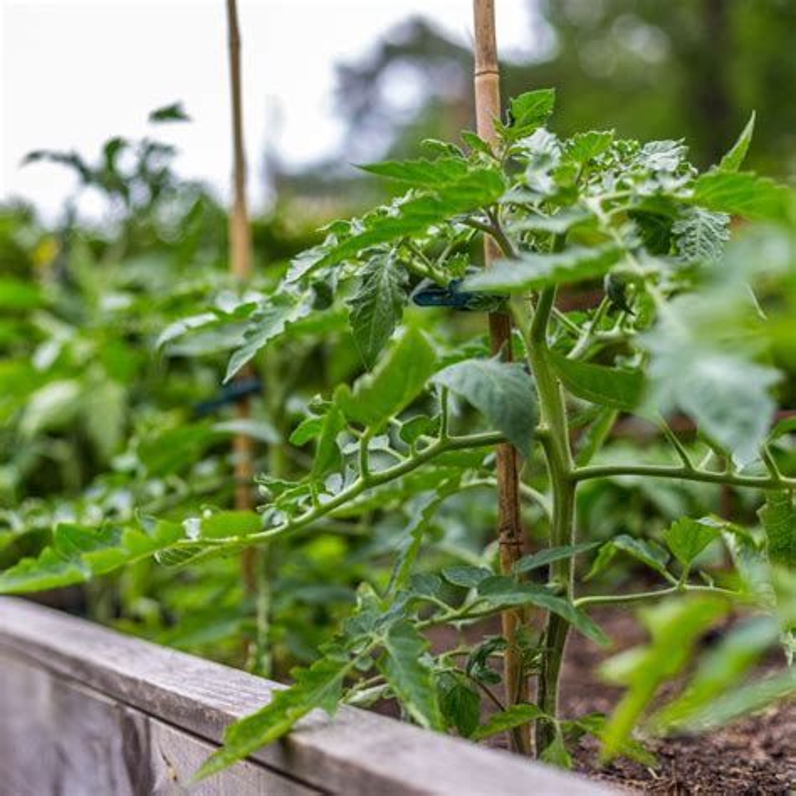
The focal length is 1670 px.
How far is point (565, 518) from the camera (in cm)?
86.8
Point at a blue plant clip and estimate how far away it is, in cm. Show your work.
Location: (454, 298)
Endpoints: (413, 293), (502, 303)
Size in the image = sqrt((502 - 413)^2 + (303 - 293)^2) = 90 px
Actual size ≈ 4.7 cm
Depth = focal length * actual size / size in the image = 1670 * 4.7 / 90 = 87.2 cm
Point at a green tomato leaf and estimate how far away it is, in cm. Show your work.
Location: (417, 212)
Endpoints: (301, 271), (502, 175)
Size in the image = sqrt((502 - 301)^2 + (271 - 175)^2) = 223 px
Actual size ≈ 10.3 cm
Depth = focal length * actual size / size in the image = 1670 * 10.3 / 223 = 77.1 cm
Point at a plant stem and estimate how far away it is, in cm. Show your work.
Location: (561, 506)
Endpoints: (548, 288), (551, 741)
Size in the image = sqrt((551 - 548)^2 + (741 - 288)^2) = 453 px
Actual size ≈ 23.2 cm
Depth = focal length * actual size / size in the image = 1670 * 23.2 / 453 = 85.5 cm
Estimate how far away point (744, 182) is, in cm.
74.4
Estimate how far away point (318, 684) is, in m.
0.785
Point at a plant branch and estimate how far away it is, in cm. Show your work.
Location: (363, 486)
Endpoints: (192, 543), (494, 432)
Size in the image = sqrt((494 - 192)^2 + (543 - 432)^2) = 322 px
Actual size ≈ 15.9 cm
Depth = focal length * actual size / size in the image = 1670 * 15.9 / 322 = 82.5 cm
